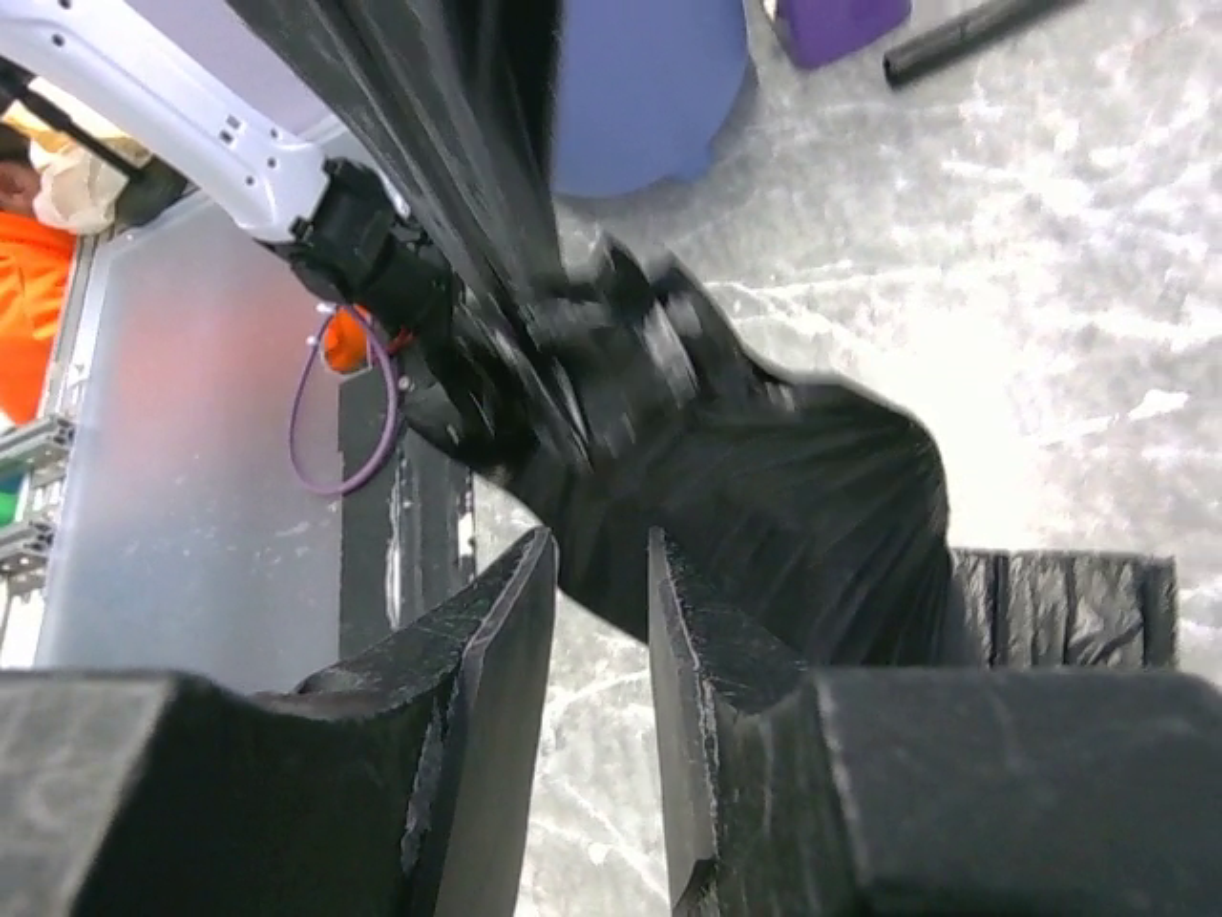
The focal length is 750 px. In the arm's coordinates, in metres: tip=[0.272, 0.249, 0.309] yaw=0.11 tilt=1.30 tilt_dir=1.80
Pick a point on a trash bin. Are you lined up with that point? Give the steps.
Trash bin: pixel (652, 67)
Where the gripper would land if it went straight down: (842, 689)
Error right in the image ≈ -0.058 m
Error up in the image ≈ 0.362 m
Image right, in the arm's axes = (cos(yaw), sin(yaw)) = (cos(0.11), sin(0.11)) = (0.994, 0.110)
Image up, in the arm's axes = (-sin(yaw), cos(yaw)) = (-0.110, 0.994)
Move = error right · image right + error up · image up = -0.058 · (0.994, 0.110) + 0.362 · (-0.110, 0.994) = (-0.097, 0.353) m
Goal = tip + move = (0.272, 0.249) + (-0.097, 0.353) = (0.175, 0.602) m
Distance to move = √((-0.097)² + 0.353²) = 0.366 m
Lined up (within 0.02 m)? 0.366 ≥ 0.02, so no
